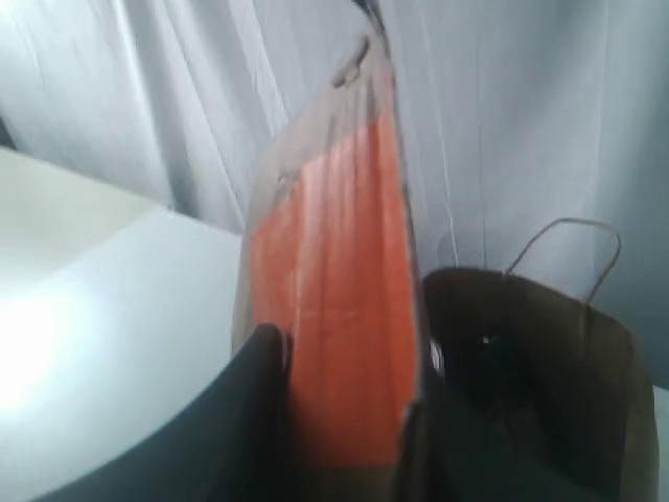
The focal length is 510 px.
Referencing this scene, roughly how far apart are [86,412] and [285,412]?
783mm

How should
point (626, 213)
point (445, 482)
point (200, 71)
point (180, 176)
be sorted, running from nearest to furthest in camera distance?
point (445, 482), point (626, 213), point (200, 71), point (180, 176)

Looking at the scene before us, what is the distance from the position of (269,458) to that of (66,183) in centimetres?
174.4

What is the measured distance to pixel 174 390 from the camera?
29.83 inches

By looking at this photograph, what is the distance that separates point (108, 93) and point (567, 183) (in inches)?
47.38

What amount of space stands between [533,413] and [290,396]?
0.395 metres

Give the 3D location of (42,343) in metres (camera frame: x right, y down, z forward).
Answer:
(-0.513, 0.200, 0.917)

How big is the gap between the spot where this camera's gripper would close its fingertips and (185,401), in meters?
0.682

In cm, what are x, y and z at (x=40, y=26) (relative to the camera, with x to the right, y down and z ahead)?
(-82.1, -56.9, 145.6)

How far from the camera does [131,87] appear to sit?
1.296m

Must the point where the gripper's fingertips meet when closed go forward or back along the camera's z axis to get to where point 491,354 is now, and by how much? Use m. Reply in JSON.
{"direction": "forward", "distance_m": 0.319}

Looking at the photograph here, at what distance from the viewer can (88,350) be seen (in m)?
0.871

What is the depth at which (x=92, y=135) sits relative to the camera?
1.635 meters

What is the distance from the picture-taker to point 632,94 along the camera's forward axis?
0.560 meters

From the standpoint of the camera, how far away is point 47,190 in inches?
62.97

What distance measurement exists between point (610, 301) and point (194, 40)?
33.82 inches

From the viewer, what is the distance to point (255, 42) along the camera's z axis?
3.022 feet

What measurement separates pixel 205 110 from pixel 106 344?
1.750 feet

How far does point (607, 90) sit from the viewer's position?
0.578 m

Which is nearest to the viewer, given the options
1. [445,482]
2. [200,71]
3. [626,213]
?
[445,482]

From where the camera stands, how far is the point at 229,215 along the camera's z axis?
1.346m

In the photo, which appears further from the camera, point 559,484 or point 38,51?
point 38,51

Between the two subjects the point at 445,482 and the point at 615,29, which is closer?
the point at 445,482

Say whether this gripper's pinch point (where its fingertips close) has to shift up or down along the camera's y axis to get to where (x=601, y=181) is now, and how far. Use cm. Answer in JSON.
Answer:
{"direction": "up", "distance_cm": 9.1}

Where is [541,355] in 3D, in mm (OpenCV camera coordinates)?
(171, 103, 427)

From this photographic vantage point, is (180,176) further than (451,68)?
Yes

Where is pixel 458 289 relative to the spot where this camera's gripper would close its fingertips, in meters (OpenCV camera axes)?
(0.112, 0.021, 0.342)
